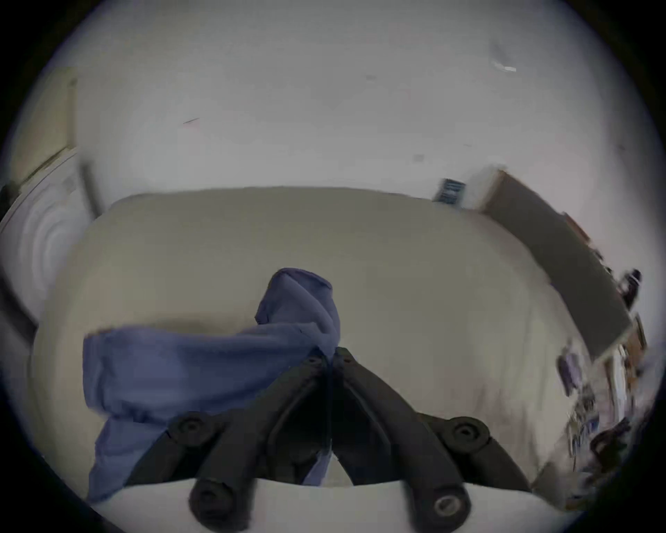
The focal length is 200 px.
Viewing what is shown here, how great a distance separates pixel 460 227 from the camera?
0.757m

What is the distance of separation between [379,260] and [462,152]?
32.78 inches

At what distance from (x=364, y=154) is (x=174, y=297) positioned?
79.5cm

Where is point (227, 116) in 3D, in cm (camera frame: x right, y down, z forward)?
(-37.6, -53.6, 49.6)

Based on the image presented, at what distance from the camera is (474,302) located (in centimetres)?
42.9

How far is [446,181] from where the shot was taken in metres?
0.868

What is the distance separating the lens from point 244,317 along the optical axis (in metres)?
0.298

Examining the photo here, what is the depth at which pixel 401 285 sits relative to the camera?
1.393 ft

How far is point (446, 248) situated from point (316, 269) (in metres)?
0.458

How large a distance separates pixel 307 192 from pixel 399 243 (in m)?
0.388

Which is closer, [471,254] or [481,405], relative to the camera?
[481,405]

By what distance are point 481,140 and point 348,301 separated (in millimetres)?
1102

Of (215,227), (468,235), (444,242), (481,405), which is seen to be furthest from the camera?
(468,235)

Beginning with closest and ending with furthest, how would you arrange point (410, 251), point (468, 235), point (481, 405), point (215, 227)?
point (481, 405), point (215, 227), point (410, 251), point (468, 235)

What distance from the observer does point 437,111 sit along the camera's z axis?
23.44 inches

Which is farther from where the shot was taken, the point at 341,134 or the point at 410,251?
the point at 341,134

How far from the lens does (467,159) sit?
0.779 metres

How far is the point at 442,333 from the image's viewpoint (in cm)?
34.8

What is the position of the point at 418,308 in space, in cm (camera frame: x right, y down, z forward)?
(18.0, 8.6, 38.5)

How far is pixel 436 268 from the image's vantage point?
498 mm

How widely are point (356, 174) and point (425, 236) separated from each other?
0.394 metres

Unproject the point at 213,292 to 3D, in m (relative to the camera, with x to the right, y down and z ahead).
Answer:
(-0.219, 0.046, 0.316)
